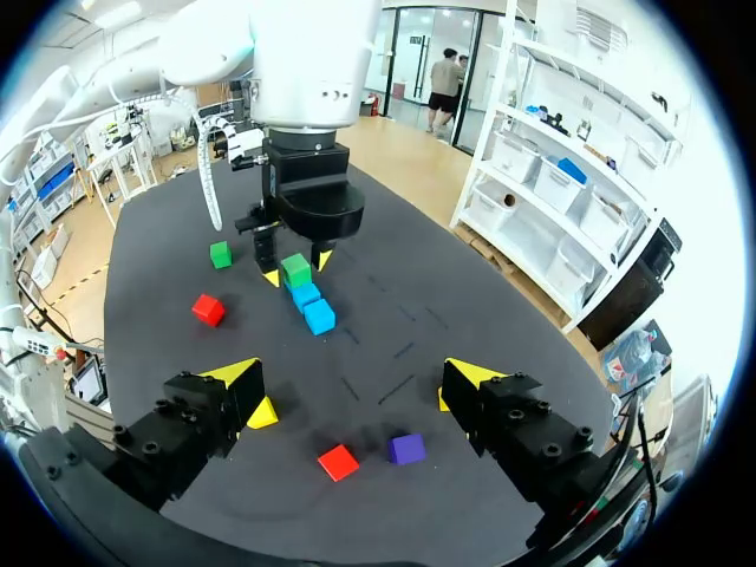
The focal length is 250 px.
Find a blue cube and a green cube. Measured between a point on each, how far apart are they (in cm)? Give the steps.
Blue cube: at (319, 313), depth ≈ 30.2 cm
Green cube: at (298, 274), depth ≈ 30.9 cm
Offset across the image ≈ 5.6 cm
Depth offset = 30.9 − 30.2 = 0.7 cm
Total distance = √(offset across the image² + depth offset²) = √(5.6² + 0.7²) = 5.6 cm
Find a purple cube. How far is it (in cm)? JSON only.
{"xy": [405, 449], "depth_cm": 20.2}
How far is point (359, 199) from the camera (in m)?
0.209
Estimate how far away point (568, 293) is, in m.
1.142
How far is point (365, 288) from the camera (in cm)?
37.3
